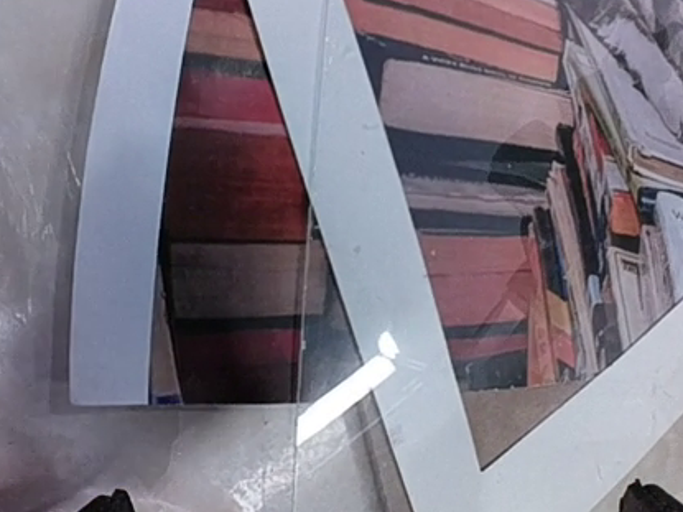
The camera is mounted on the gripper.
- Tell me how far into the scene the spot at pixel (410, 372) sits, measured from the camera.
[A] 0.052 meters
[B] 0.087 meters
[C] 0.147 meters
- C
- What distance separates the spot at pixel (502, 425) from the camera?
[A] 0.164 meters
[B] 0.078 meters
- A
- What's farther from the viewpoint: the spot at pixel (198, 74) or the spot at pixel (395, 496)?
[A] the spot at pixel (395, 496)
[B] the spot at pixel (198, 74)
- A
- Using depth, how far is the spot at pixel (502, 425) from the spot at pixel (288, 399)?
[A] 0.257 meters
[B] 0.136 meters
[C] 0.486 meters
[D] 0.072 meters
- D
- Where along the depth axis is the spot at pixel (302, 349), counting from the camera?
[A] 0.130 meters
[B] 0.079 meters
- A
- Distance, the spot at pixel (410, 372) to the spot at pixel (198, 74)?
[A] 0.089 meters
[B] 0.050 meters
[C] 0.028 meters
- A
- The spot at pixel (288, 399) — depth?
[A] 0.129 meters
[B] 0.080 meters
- A
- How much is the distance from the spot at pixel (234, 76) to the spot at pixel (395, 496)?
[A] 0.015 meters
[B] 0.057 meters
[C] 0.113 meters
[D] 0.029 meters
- C
